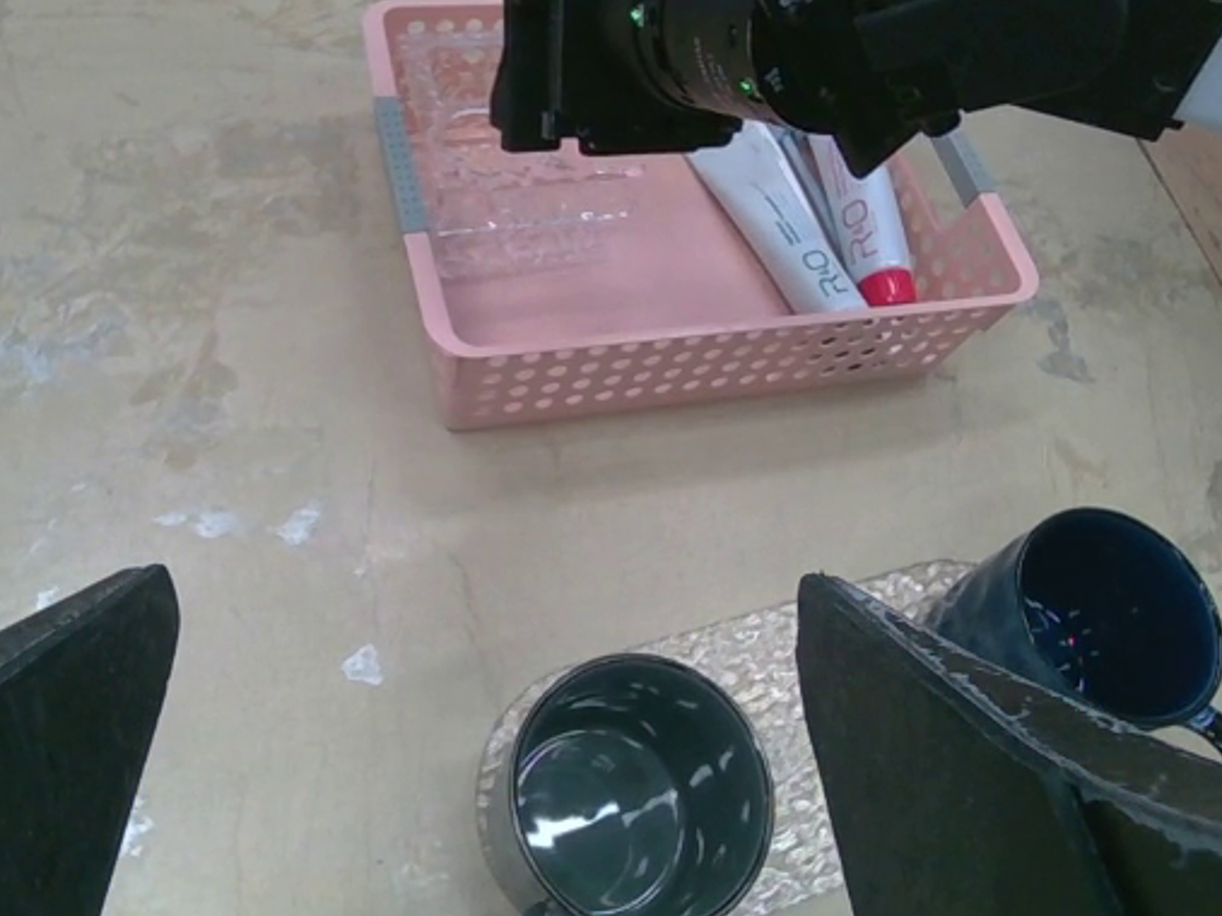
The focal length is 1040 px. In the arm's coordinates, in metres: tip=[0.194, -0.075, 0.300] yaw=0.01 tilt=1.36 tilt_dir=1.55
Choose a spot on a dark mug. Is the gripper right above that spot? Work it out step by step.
Dark mug: pixel (1085, 608)
Where the gripper would land: (393, 860)
Offset right in the picture ≈ 0.303 m
Offset up in the picture ≈ 0.107 m
Picture right, in the arm's axes = (cos(yaw), sin(yaw)) = (cos(0.01), sin(0.01)) = (1.000, 0.010)
Picture up, in the arm's axes = (-sin(yaw), cos(yaw)) = (-0.010, 1.000)
Move = offset right × picture right + offset up × picture up = 0.303 × (1.000, 0.010) + 0.107 × (-0.010, 1.000) = (0.302, 0.110) m
Goal = tip + move = (0.194, -0.075) + (0.302, 0.110) = (0.496, 0.035) m
Distance to move = √(0.302² + 0.110²) = 0.321 m
Lined up (within 0.02 m)? 0.321 ≥ 0.02, so no
